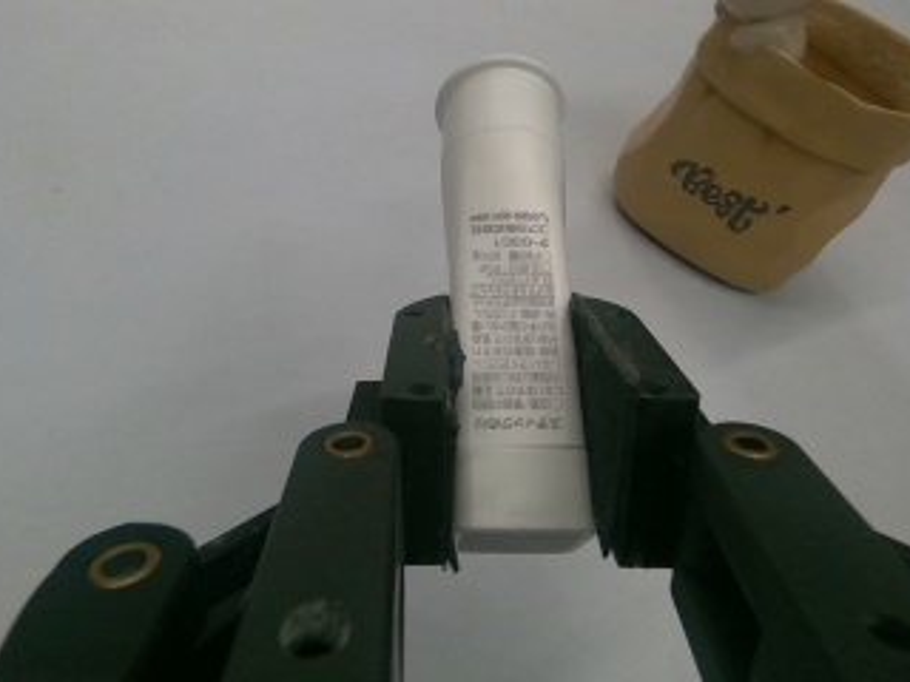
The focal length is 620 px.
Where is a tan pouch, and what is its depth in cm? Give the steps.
Location: (757, 160)
Endpoints: (697, 50), (860, 212)
Size in pixels = sqrt((860 - 697)^2 + (212 - 50)^2) = 230 px
Actual size: about 7.4 cm
Depth = focal length * actual size / size in pixels = 620 * 7.4 / 230 = 19.9 cm
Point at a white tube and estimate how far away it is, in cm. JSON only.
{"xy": [510, 319], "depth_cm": 9.0}
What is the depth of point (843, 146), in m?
0.179
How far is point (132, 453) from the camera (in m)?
0.149
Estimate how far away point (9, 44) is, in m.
0.233
